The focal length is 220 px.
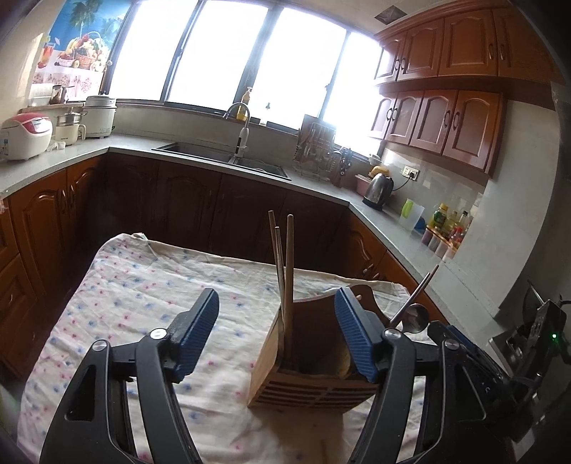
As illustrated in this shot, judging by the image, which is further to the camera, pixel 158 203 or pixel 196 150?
pixel 196 150

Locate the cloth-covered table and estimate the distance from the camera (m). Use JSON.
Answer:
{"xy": [142, 296], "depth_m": 0.311}

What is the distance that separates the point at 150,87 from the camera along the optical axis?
1.356 meters

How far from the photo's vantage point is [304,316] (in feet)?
0.700

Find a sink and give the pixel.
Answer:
[228,157]

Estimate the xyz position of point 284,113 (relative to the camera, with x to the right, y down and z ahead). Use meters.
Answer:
(0.081, -0.978, 1.601)

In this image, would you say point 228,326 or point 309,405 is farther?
point 228,326

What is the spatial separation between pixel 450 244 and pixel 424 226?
0.431 metres

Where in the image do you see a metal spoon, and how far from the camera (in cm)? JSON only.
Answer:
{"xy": [414, 318], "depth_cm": 20.0}

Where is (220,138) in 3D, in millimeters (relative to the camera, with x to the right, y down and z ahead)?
(-403, -708, 1487)

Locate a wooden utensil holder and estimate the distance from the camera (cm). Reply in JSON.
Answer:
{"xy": [310, 375], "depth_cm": 17.2}

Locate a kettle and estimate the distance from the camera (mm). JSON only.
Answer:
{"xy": [378, 189], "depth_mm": 1248}

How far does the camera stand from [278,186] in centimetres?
112.8

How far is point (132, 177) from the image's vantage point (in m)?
1.017

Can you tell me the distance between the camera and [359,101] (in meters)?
1.592

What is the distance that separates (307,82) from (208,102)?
2.718 feet

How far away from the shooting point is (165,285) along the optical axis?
35.3 cm

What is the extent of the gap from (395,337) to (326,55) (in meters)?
2.088

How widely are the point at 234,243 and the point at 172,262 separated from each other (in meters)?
0.874

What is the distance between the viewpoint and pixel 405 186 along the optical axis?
1.438 metres

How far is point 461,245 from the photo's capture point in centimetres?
71.5
